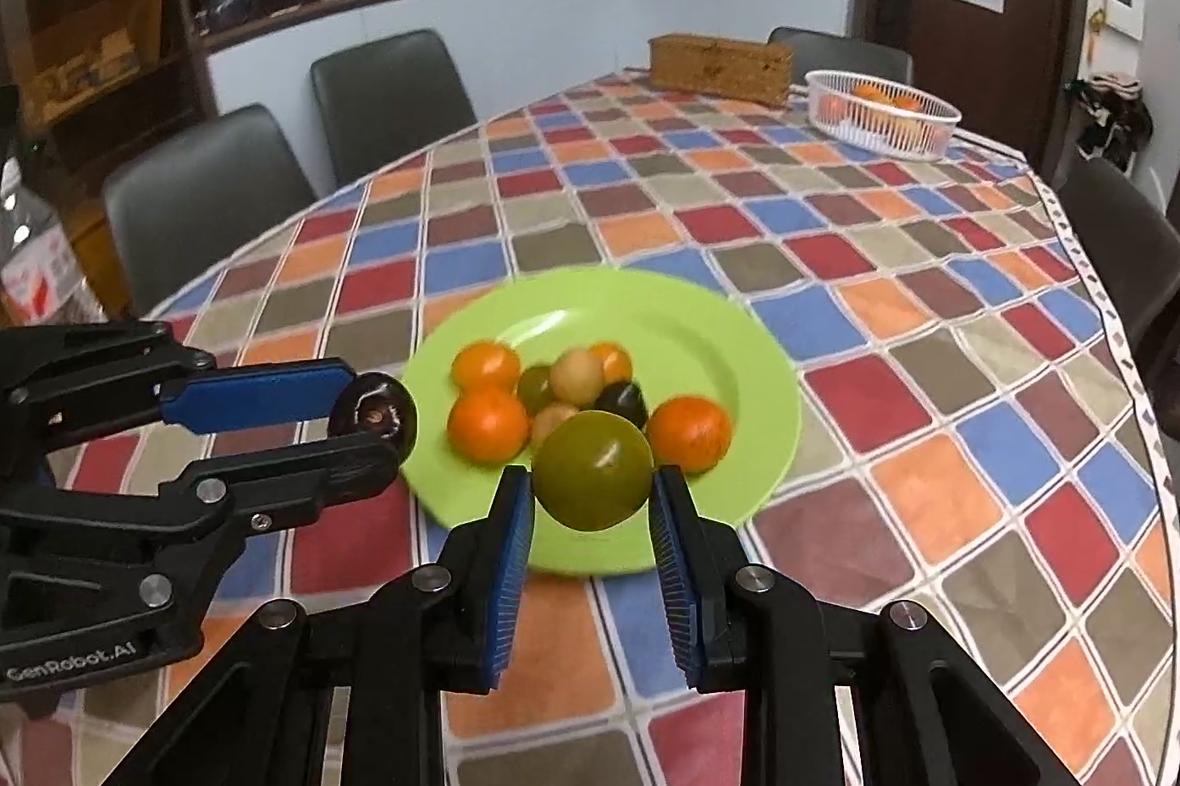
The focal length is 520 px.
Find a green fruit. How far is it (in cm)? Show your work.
Position in the image: (594, 468)
Edge pixels: (550, 515), (637, 428)
Size in the image = √((637 - 550)² + (515 - 428)²) = 123 px
True size ≈ 2.9 cm
Distance = focal length × true size / size in the image = 520 × 2.9 / 123 = 12.3 cm
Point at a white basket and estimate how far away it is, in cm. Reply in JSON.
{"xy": [881, 129], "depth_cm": 62.3}
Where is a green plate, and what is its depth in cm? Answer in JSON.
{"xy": [689, 342], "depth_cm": 31.8}
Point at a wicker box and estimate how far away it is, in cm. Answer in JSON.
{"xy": [684, 63], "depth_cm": 82.9}
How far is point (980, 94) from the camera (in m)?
1.550
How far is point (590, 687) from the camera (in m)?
0.174
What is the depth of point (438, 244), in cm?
44.8
